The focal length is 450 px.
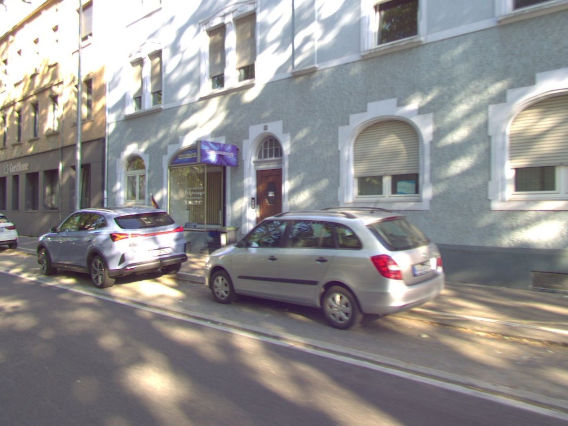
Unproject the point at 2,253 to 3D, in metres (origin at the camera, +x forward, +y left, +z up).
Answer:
(17.09, 10.60, -1.47)

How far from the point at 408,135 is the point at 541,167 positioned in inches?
104

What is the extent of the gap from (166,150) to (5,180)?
18.1 meters

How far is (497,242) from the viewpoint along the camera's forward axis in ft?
27.6

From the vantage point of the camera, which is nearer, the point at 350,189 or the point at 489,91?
the point at 489,91

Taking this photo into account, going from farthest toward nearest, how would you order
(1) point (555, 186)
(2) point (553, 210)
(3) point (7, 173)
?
(3) point (7, 173) > (1) point (555, 186) > (2) point (553, 210)

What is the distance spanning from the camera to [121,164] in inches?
695

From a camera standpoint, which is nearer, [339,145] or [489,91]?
[489,91]

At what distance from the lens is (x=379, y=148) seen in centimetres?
1029

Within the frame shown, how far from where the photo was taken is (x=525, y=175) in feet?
28.4

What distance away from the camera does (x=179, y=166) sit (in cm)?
1508

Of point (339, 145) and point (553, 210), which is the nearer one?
point (553, 210)

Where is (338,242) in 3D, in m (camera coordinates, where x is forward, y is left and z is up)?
(6.03, -0.72, -0.38)

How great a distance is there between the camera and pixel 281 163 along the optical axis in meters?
12.3

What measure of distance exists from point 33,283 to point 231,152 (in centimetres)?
587

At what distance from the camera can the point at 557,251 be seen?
774 centimetres

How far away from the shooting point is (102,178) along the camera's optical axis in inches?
727

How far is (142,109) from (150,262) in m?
9.21

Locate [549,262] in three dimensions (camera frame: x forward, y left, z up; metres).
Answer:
(7.81, -4.61, -0.83)

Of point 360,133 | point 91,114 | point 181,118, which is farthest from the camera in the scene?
point 91,114

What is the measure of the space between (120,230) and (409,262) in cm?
594

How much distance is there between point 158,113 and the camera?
15910mm

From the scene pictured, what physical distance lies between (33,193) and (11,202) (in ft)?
7.39
